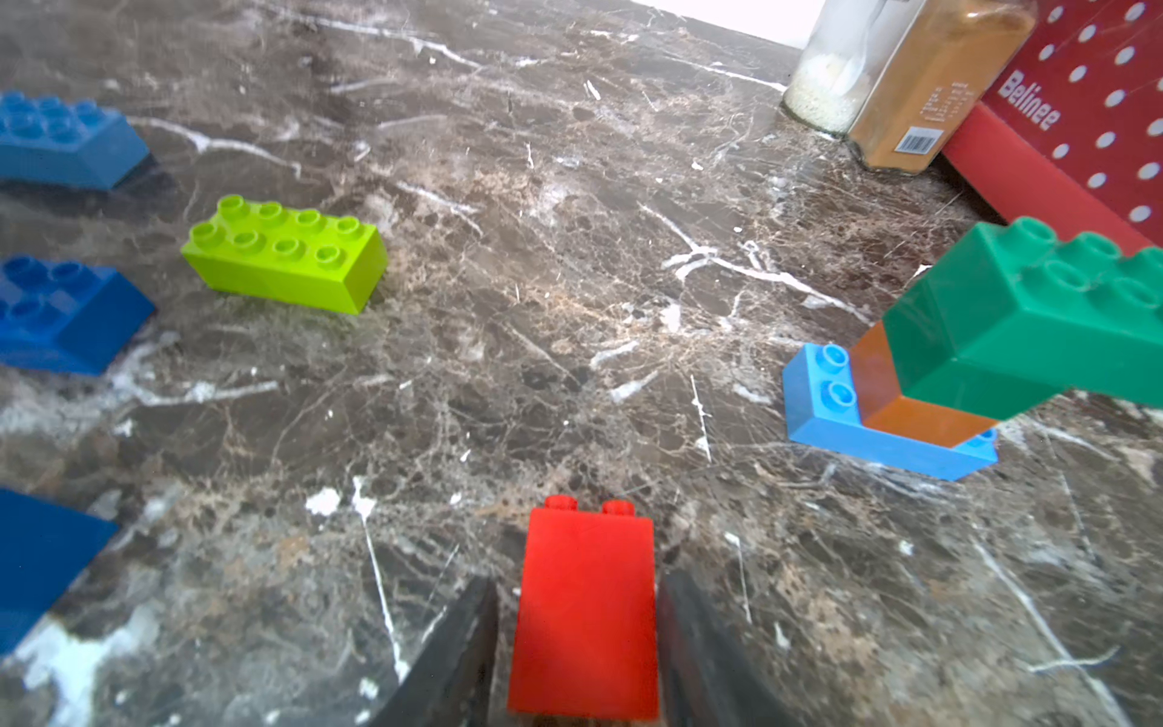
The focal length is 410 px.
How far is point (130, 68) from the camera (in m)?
0.255
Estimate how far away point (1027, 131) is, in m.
0.226
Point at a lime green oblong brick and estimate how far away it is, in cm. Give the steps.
Pixel: (272, 251)
Edge pixels: (276, 299), (293, 209)
Size in pixels = sqrt((293 - 276)**2 + (299 - 209)**2) = 92 px
Real size ~ 3.6 cm
Depth = focal length * real size / size in pixels = 410 * 3.6 / 92 = 16.0 cm
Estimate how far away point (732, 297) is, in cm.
19.8
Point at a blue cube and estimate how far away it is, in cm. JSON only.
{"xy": [821, 407], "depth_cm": 14.6}
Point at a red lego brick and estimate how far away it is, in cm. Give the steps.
Pixel: (583, 647)
Edge pixels: (520, 602), (654, 612)
Size in pixels = sqrt((654 - 520)**2 + (612 - 602)**2) = 134 px
Real size ~ 3.1 cm
Depth = focal length * real size / size in pixels = 410 * 3.1 / 134 = 9.5 cm
